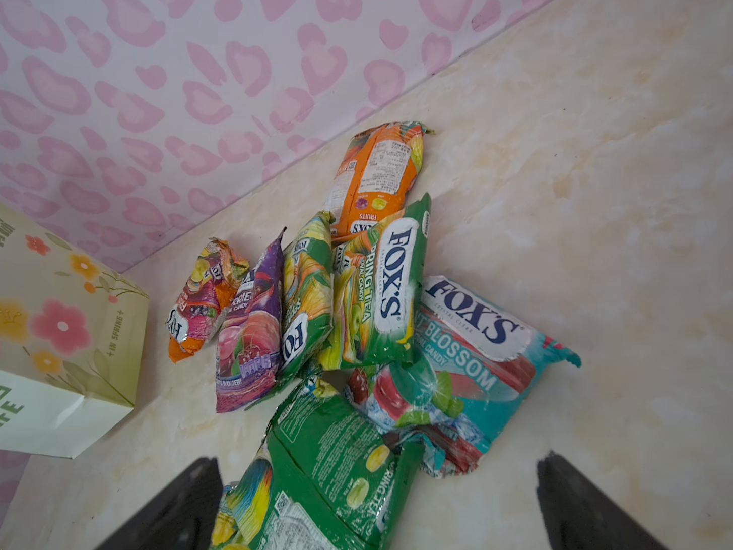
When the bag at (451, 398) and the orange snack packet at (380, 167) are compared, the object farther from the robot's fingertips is the orange snack packet.
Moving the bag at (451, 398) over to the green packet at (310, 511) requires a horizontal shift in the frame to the left.
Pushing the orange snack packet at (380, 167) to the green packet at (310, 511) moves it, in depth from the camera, closer
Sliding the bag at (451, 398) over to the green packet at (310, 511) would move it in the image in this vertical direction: down.
